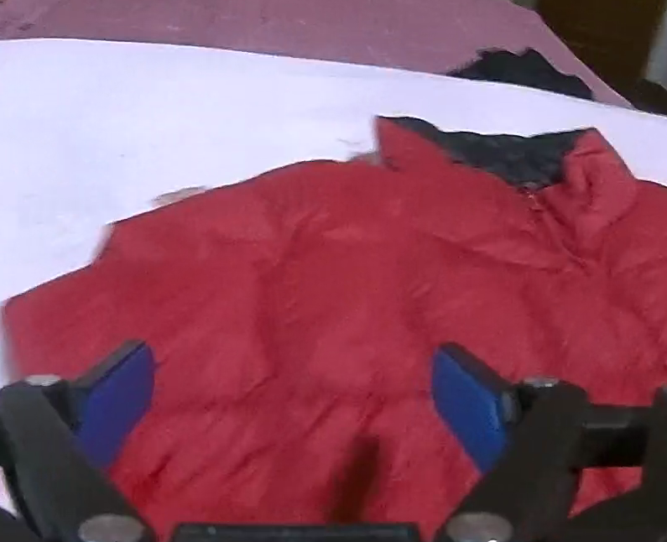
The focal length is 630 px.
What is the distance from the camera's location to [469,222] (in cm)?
31.6

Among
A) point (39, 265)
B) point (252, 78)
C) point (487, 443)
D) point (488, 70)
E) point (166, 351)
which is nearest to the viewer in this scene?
point (487, 443)

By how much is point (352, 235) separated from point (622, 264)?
15.4 cm

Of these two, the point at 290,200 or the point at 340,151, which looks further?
the point at 340,151

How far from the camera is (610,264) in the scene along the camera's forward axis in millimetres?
320

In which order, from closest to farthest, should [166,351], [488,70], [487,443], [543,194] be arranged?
[487,443] → [166,351] → [543,194] → [488,70]

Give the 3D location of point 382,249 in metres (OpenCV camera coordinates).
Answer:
(0.022, -0.010, 0.288)

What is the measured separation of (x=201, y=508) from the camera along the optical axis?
17.5cm

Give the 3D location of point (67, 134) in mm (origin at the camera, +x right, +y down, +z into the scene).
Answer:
(-167, -83, 361)

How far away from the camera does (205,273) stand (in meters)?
0.26

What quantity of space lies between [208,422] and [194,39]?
4.171 feet

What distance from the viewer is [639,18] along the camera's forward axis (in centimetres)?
288.6

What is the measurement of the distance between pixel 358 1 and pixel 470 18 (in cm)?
34.0

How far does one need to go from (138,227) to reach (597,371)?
0.21 meters

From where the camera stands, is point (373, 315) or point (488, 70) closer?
point (373, 315)

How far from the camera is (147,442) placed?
0.616ft

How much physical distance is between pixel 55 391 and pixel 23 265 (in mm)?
199

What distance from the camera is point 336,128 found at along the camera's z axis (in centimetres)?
44.1

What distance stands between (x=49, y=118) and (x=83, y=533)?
372 mm

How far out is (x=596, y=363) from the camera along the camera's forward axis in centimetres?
25.8

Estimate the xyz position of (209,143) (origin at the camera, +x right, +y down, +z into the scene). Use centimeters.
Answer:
(-8.0, -8.1, 39.1)

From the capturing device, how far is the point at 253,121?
424 millimetres
